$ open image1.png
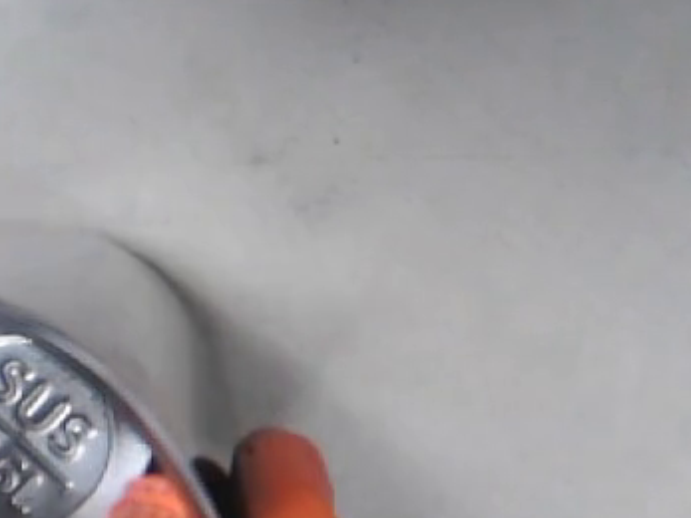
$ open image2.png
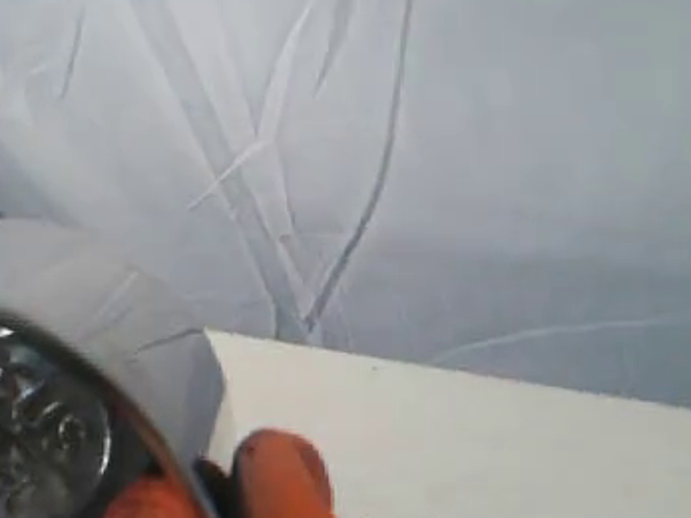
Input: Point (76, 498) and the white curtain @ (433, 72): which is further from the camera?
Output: the white curtain @ (433, 72)
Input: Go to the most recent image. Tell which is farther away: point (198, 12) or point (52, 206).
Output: point (52, 206)
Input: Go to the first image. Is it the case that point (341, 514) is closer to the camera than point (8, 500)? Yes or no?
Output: no
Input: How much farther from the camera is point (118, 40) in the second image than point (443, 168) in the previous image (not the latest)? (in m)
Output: 0.385 meters
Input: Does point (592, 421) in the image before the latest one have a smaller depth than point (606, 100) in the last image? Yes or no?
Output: yes
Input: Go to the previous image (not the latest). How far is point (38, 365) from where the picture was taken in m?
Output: 0.143 meters
